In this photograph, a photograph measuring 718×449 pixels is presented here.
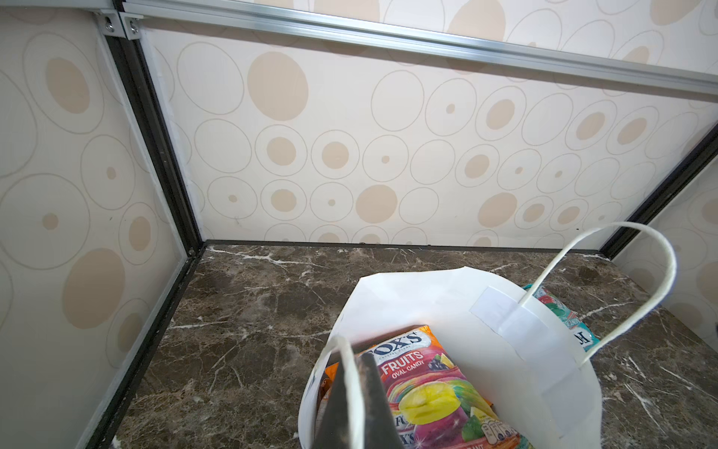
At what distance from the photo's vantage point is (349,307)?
8.56 inches

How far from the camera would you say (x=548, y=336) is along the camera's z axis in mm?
225

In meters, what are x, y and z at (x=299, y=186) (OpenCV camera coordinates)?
(-0.128, -0.082, 0.569)

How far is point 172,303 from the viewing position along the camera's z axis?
51.3 centimetres

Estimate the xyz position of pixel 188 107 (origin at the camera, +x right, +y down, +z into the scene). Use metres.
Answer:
(-0.301, -0.197, 0.450)

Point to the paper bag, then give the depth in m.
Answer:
[427,303], 0.270 m

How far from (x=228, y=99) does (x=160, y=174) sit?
0.19 meters

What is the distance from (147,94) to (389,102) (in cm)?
41.1

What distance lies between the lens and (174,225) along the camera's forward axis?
0.55 m

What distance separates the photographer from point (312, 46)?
417mm

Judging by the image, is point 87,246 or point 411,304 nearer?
point 411,304

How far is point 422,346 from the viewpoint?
0.27 metres

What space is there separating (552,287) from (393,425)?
73.7cm

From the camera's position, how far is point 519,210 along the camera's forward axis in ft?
2.24

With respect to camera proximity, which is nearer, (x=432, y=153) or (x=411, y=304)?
(x=411, y=304)

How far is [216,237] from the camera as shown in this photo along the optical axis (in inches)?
24.32

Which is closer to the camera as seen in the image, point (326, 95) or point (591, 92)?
point (326, 95)

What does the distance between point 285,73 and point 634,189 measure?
0.93 m
